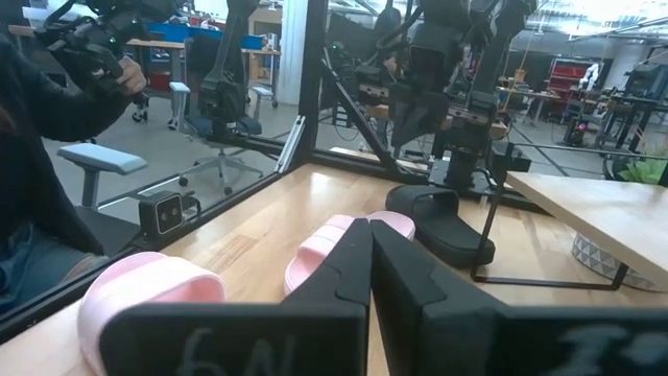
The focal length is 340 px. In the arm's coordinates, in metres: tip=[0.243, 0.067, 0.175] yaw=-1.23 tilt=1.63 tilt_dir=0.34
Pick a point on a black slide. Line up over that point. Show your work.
Black slide: at (425, 203)
Spot straight below the gripper: below the picture
Offset right in the picture ≈ 0.151 m
Offset up in the picture ≈ 0.408 m
Picture right, in the arm's axes = (cos(yaw), sin(yaw)) = (cos(-1.23), sin(-1.23)) = (0.334, -0.942)
Picture up, in the arm's axes = (-sin(yaw), cos(yaw)) = (0.942, 0.334)
Move = offset right · picture right + offset up · picture up = 0.151 · (0.334, -0.942) + 0.408 · (0.942, 0.334) = (0.435, -0.006) m
Target = tip + move = (0.243, 0.067) + (0.435, -0.006) = (0.678, 0.061) m
Distance to move = √(0.435² + (-0.006)²) = 0.435 m
Lined up before the move (within 0.02 m)? 0.435 ≥ 0.02, so no
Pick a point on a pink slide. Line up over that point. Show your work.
Pink slide: at (316, 247)
Spot straight below the gripper: below the picture
Offset right in the picture ≈ -0.014 m
Offset up in the picture ≈ 0.236 m
Picture right, in the arm's axes = (cos(yaw), sin(yaw)) = (cos(-1.23), sin(-1.23)) = (0.334, -0.942)
Picture up, in the arm's axes = (-sin(yaw), cos(yaw)) = (0.942, 0.334)
Move = offset right · picture right + offset up · picture up = -0.014 · (0.334, -0.942) + 0.236 · (0.942, 0.334) = (0.218, 0.092) m
Target = tip + move = (0.243, 0.067) + (0.218, 0.092) = (0.461, 0.159) m
Distance to move = √(0.218² + 0.092²) = 0.237 m
Lined up before the move (within 0.02 m)? 0.237 ≥ 0.02, so no
